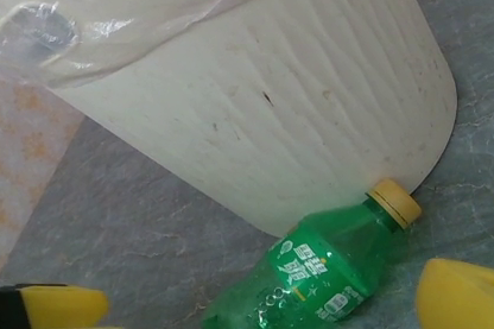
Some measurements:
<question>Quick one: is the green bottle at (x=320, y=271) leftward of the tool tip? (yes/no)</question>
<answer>No</answer>
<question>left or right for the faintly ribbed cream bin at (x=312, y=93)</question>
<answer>Right</answer>
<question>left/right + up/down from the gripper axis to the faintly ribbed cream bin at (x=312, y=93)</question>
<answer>Right 2.8 inches and down 1.3 inches</answer>
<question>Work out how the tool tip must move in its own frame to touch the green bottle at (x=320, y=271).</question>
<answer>Right 3.2 inches, down 5.4 inches and forward 5.4 inches</answer>
